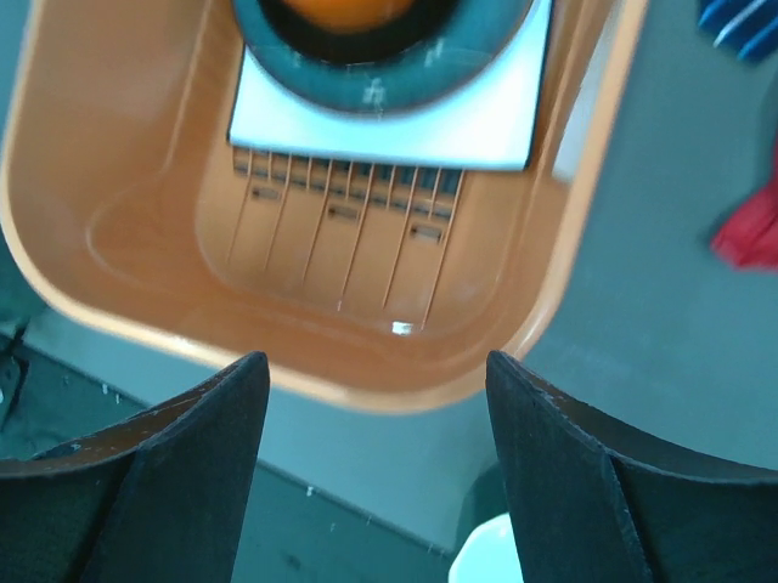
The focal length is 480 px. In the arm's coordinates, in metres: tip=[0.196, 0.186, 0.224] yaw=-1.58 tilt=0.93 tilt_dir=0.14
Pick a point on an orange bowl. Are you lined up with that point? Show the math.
Orange bowl: at (353, 18)
Where the gripper would land if it went straight down: (431, 335)
Offset right in the picture ≈ -0.048 m
Offset up in the picture ≈ 0.207 m
Picture right, in the arm's axes = (cos(yaw), sin(yaw)) = (cos(-1.58), sin(-1.58)) = (-0.009, -1.000)
Picture up, in the arm's axes = (-sin(yaw), cos(yaw)) = (1.000, -0.009)
Move = offset right × picture right + offset up × picture up = -0.048 × (-0.009, -1.000) + 0.207 × (1.000, -0.009) = (0.207, 0.046) m
Target = tip + move = (0.196, 0.186) + (0.207, 0.046) = (0.403, 0.232) m
Length of the move = √(0.207² + 0.046²) = 0.212 m
Lined up (within 0.02 m)? 0.212 ≥ 0.02, so no
